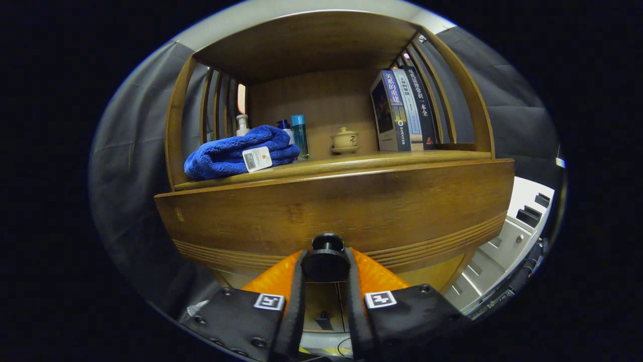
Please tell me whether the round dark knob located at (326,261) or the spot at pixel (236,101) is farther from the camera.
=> The spot at pixel (236,101)
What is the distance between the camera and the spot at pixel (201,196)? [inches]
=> 6.1 inches
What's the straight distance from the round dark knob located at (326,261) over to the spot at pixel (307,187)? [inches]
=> 2.8 inches
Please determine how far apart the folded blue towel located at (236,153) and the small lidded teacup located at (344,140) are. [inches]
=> 12.9 inches
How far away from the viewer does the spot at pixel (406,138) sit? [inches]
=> 13.5 inches
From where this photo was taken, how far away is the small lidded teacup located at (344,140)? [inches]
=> 18.0 inches
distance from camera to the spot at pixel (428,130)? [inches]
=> 13.0 inches
